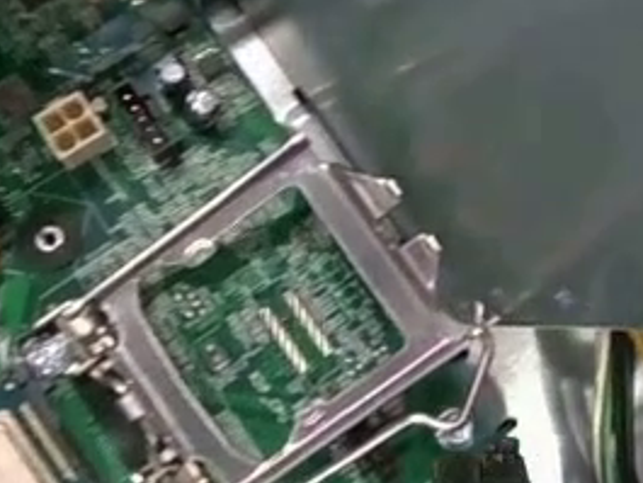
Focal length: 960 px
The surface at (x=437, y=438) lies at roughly 197 millimetres from the camera.
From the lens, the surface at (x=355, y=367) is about 197 millimetres away.
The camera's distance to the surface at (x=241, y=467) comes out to 193 millimetres.
